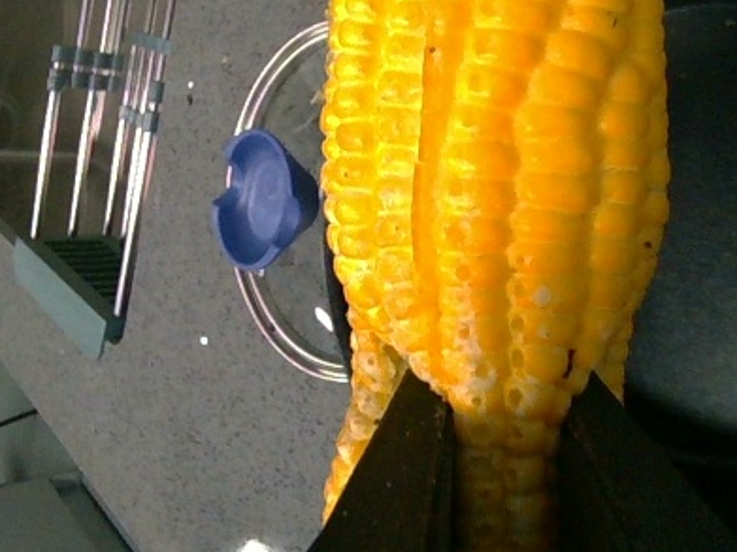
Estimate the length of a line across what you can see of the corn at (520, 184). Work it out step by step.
Physical size ≈ 4.3 cm
Edges: (322, 187), (667, 182)
Apparent size = √((667 - 322)² + (187 - 182)²) = 345 px
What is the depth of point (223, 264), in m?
0.430
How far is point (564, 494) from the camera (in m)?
0.082
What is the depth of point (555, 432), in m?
0.083
